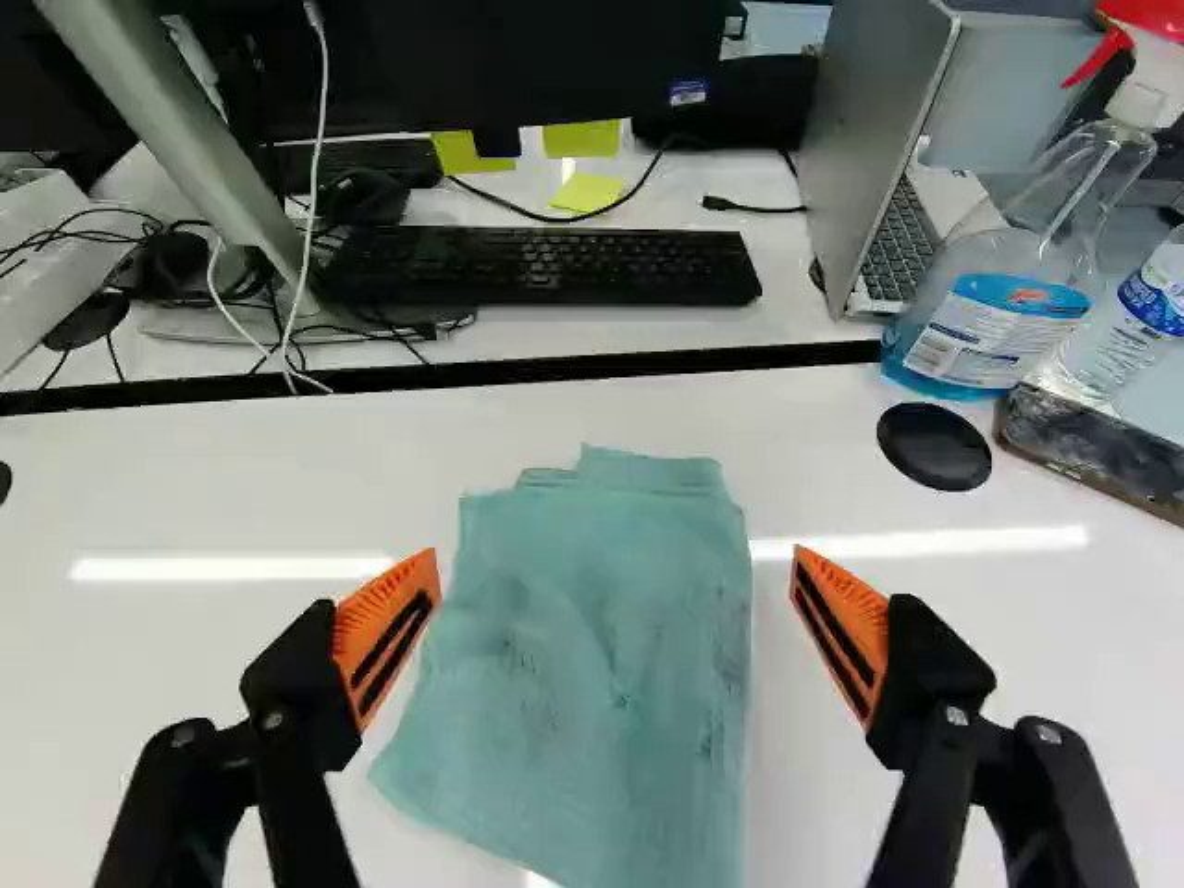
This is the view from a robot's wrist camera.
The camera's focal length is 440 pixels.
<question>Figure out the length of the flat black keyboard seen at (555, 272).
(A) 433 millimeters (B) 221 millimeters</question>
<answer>A</answer>
